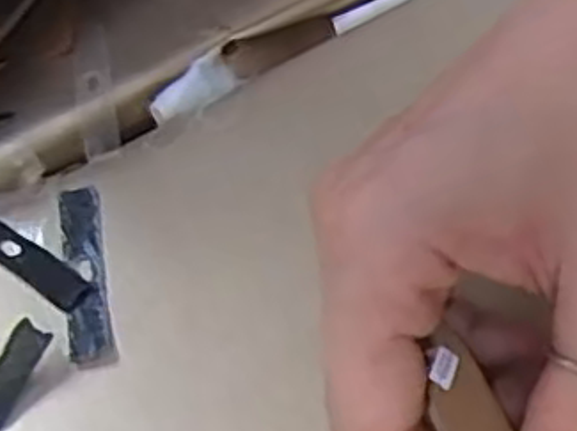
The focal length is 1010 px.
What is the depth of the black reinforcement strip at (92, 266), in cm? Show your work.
Endpoints: (75, 188), (95, 367)
Real size ≈ 4.8 cm
Size in pixels = √((95 - 75)² + (367 - 188)²) = 180 px
Depth = focal length · real size / size in pixels = 1010 · 4.8 / 180 = 26.9 cm
